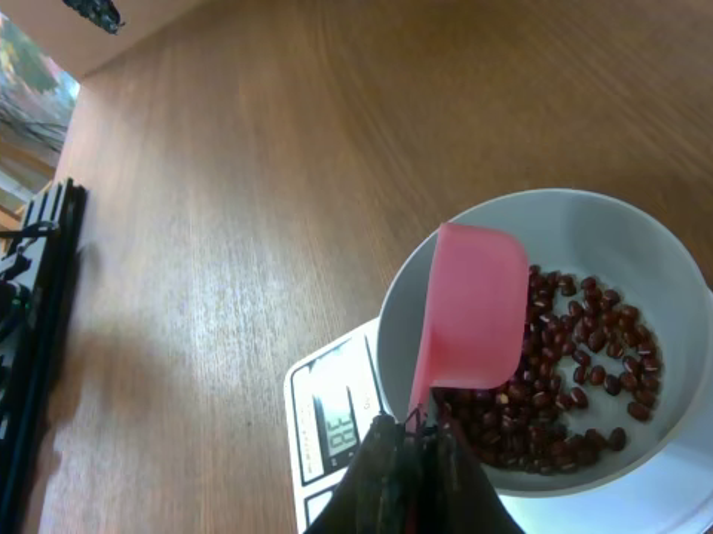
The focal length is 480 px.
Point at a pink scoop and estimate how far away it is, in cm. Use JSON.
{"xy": [477, 291], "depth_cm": 11.3}
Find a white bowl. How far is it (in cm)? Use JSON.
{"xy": [585, 235], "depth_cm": 20.8}
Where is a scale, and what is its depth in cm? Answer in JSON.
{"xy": [672, 497], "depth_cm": 17.0}
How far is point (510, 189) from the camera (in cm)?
32.5
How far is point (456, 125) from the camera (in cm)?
38.0
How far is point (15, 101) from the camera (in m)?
2.005
